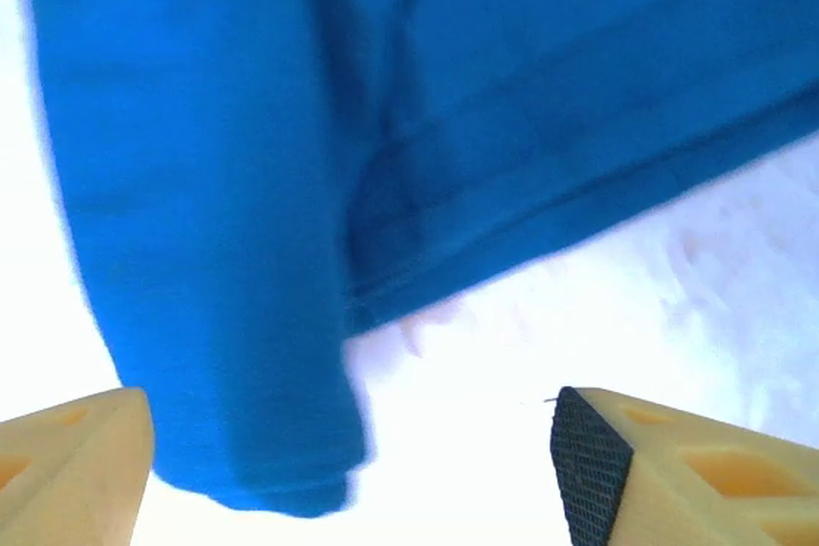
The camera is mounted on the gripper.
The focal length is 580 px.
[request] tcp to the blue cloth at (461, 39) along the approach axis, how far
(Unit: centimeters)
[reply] 14.0 centimeters
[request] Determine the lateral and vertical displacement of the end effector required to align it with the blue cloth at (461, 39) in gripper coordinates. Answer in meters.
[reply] right 0.039 meters, then up 0.033 meters
